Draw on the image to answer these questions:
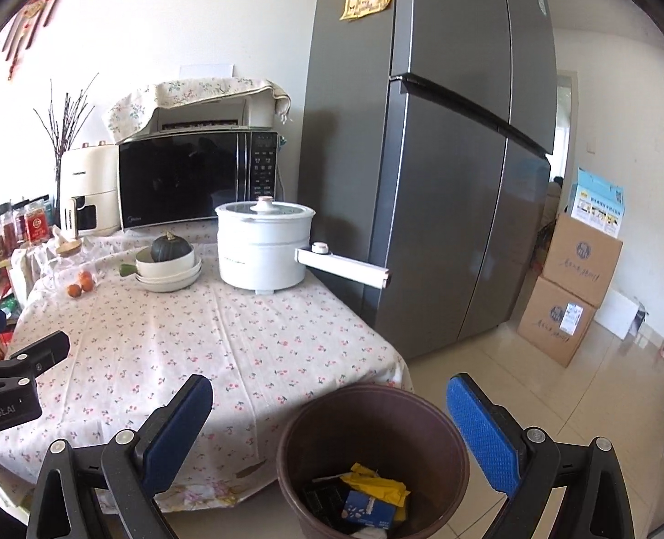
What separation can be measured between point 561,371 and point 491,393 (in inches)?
18.32

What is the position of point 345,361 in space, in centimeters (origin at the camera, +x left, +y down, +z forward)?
(-2.1, 14.2, 42.0)

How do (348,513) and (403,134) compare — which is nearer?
(348,513)

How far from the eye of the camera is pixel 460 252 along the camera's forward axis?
749 mm

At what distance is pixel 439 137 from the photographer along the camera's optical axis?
22.48 inches

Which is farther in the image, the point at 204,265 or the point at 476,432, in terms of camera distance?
the point at 204,265

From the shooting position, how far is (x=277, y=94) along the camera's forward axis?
63.0 cm

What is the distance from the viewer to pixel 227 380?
34.9 centimetres

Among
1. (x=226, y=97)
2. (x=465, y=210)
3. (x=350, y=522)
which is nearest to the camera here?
(x=350, y=522)

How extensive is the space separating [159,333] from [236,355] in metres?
0.161

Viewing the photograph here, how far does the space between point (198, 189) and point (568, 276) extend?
133.0cm

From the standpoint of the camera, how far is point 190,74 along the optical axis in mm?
753

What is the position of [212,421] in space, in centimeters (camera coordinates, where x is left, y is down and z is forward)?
(14.5, 18.2, 28.3)

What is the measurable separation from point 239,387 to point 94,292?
515 mm

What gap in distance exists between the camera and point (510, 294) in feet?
3.397

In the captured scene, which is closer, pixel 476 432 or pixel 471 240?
pixel 476 432

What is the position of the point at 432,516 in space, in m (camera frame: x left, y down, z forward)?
(-0.146, 0.345, 0.266)

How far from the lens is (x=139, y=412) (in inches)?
10.49

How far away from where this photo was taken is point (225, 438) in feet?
0.968

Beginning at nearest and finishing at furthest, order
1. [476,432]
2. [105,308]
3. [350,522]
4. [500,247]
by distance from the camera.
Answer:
[476,432]
[350,522]
[105,308]
[500,247]

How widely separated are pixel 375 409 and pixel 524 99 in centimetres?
100.5

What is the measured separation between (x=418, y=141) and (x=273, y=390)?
55.2 centimetres

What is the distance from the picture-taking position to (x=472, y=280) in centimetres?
83.8
